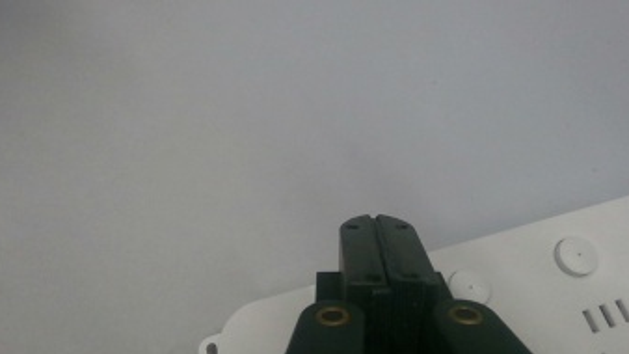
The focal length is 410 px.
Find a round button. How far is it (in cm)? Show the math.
Location: (574, 252)
Endpoints: (571, 237), (581, 277)
Apparent span = sqrt((581 - 571)^2 + (277 - 237)^2) = 41 px
Real span: about 1.5 cm
Distance from the camera = focal length * real span / apparent span = 410 * 1.5 / 41 = 15.0 cm
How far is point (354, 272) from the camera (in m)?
0.078
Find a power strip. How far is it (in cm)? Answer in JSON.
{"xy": [600, 280], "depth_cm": 14.2}
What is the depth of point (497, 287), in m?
0.141
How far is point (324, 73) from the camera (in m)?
0.217
